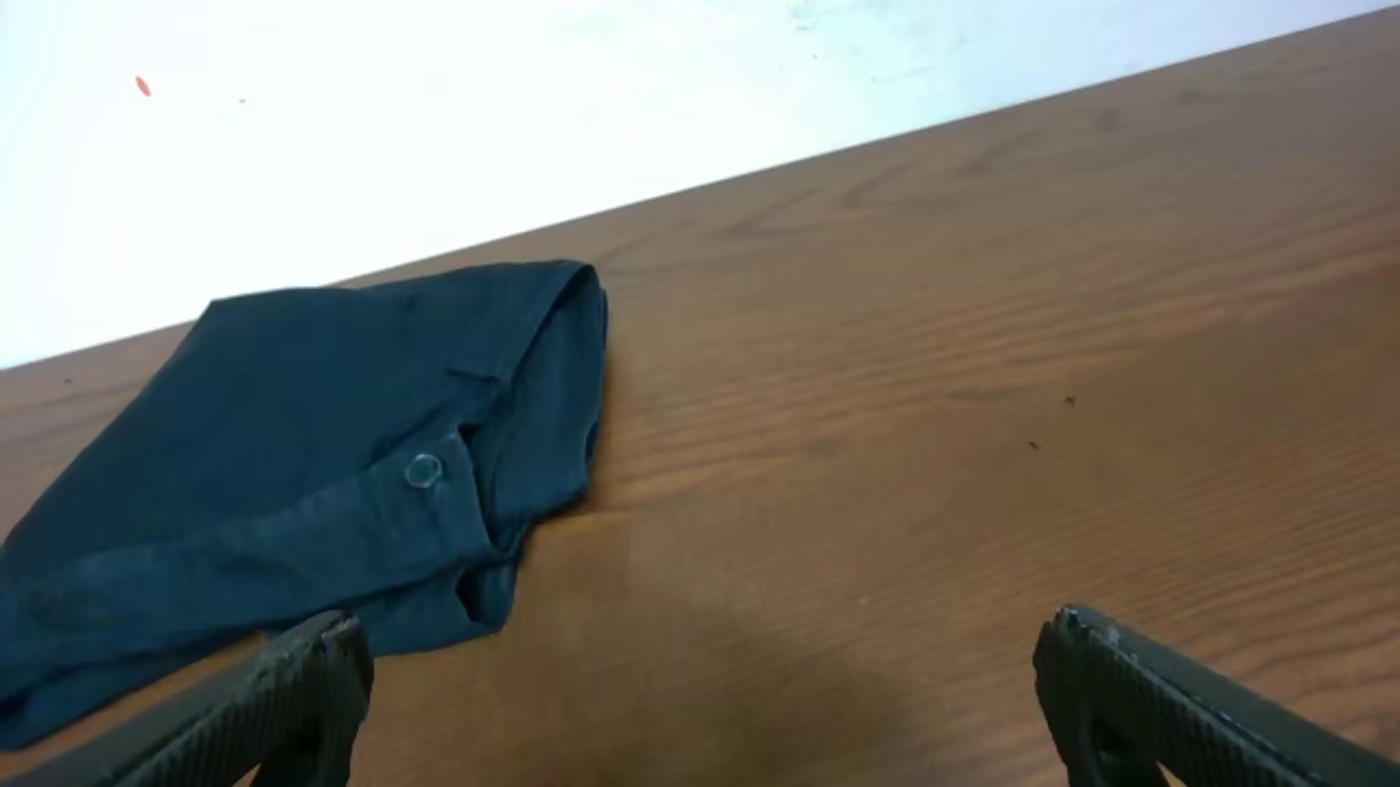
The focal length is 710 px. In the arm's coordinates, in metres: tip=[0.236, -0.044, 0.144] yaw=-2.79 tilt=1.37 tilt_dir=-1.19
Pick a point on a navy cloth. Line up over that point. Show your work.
Navy cloth: at (342, 451)
Spot straight below the gripper: below the image
Error right in the image ≈ -0.196 m
Error up in the image ≈ 0.199 m
Image right, in the arm's axes = (cos(yaw), sin(yaw)) = (cos(-2.79), sin(-2.79)) = (-0.939, -0.344)
Image up, in the arm's axes = (-sin(yaw), cos(yaw)) = (0.344, -0.939)
Move = error right × image right + error up × image up = -0.196 × (-0.939, -0.344) + 0.199 × (0.344, -0.939) = (0.253, -0.119) m
Goal = tip + move = (0.236, -0.044) + (0.253, -0.119) = (0.489, -0.163) m
Length of the move = √(0.253² + (-0.119)²) = 0.280 m
Lined up already (within 0.02 m)? 0.280 ≥ 0.02, so no
